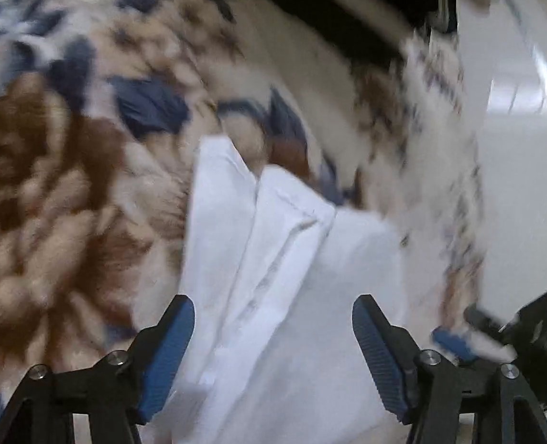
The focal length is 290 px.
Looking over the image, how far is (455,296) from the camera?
0.432m

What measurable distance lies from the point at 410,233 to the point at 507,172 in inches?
24.03

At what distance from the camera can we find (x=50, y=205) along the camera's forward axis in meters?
0.101

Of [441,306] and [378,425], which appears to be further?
[441,306]

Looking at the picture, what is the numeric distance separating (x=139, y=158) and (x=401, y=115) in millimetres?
325

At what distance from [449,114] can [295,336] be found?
54.4cm

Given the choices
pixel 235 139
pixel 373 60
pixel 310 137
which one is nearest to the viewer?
pixel 235 139

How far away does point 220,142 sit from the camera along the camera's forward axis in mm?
162

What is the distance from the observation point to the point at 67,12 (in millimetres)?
97

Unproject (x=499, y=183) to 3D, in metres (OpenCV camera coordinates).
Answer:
(0.638, -0.108, 0.636)

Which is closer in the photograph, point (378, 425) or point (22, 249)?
point (22, 249)

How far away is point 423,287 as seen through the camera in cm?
33.0

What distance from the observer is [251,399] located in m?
0.156

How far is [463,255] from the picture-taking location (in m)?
0.471

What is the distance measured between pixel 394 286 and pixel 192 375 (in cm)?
21.0

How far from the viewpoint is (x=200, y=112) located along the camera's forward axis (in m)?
0.158

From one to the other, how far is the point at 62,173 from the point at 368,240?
225 millimetres

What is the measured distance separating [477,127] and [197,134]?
0.896 metres

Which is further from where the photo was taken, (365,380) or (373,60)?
(373,60)

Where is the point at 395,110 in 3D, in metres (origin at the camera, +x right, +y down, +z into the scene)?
(0.153, -0.139, 0.323)

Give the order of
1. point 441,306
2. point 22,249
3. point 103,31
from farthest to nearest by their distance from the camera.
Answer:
point 441,306, point 103,31, point 22,249

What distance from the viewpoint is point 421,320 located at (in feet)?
1.053

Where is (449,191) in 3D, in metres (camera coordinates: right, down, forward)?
(0.302, -0.051, 0.434)
